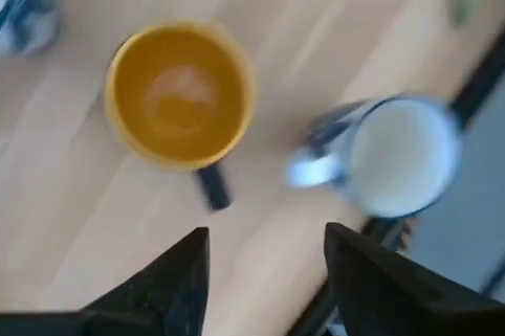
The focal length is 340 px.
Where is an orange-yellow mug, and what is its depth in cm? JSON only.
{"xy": [179, 88], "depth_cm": 22.0}
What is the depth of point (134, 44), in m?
0.184
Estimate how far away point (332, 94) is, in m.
0.317
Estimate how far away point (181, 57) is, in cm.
20.8
